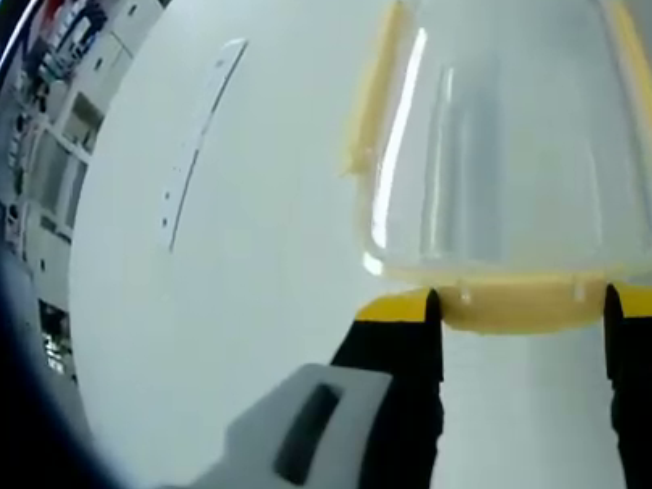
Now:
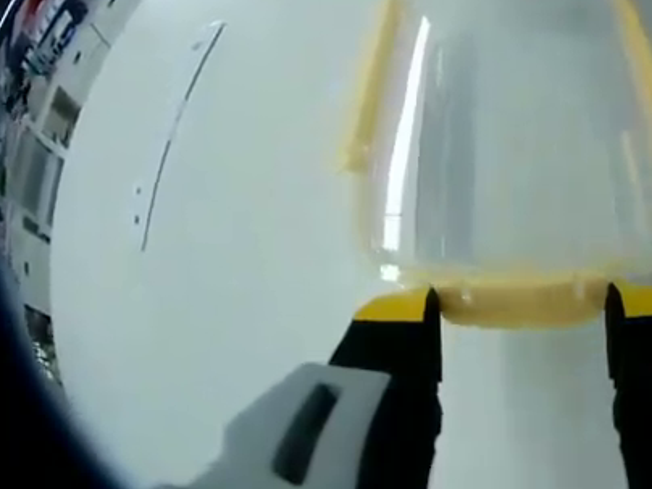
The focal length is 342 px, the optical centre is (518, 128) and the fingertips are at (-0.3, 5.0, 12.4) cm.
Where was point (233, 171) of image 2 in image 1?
[254, 179]
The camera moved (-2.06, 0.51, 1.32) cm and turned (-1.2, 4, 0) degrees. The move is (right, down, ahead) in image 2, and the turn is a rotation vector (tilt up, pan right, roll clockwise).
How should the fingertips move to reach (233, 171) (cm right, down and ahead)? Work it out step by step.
In image 1: (254, 179)
Lens distortion: too large to triangulate
Estimated depth: about 20.1 cm
Right of the camera: about -22.9 cm
Down from the camera: about 3.4 cm
From the fingertips = (right, down, depth) - fingertips = (-22.9, 3.4, 20.1) - (-0.3, 5.0, 12.4) = (-22.6, -1.6, 7.7) cm
Between the fingers? no
